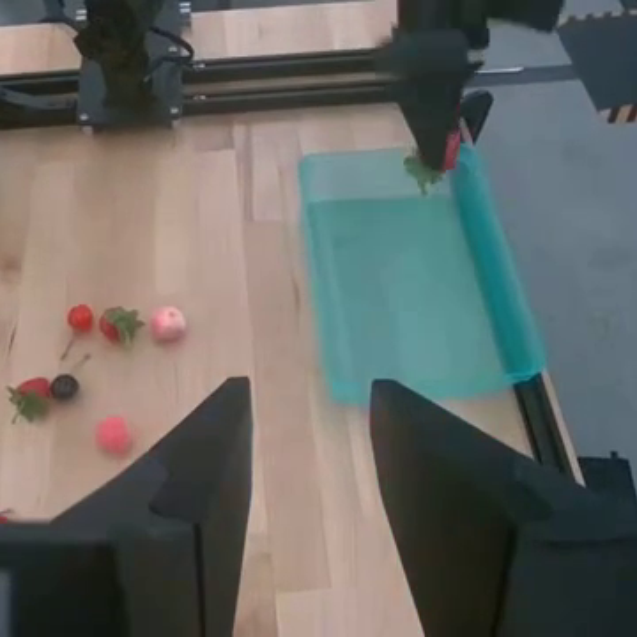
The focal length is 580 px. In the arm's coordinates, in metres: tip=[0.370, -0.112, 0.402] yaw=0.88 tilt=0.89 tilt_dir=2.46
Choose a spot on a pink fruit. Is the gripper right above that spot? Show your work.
Pink fruit: at (167, 324)
Where the gripper would land: (259, 597)
Gap right in the picture ≈ -0.087 m
Gap up in the picture ≈ 0.233 m
Picture right, in the arm's axes = (cos(yaw), sin(yaw)) = (cos(0.88), sin(0.88)) = (0.637, 0.771)
Picture up, in the arm's axes = (-sin(yaw), cos(yaw)) = (-0.771, 0.637)
Move = gap right × picture right + gap up × picture up = -0.087 × (0.637, 0.771) + 0.233 × (-0.771, 0.637) = (-0.235, 0.081) m
Goal = tip + move = (0.370, -0.112) + (-0.235, 0.081) = (0.135, -0.031) m
Distance to move = √((-0.235)² + 0.081²) = 0.249 m
Lined up (within 0.02 m)? 0.249 ≥ 0.02, so no
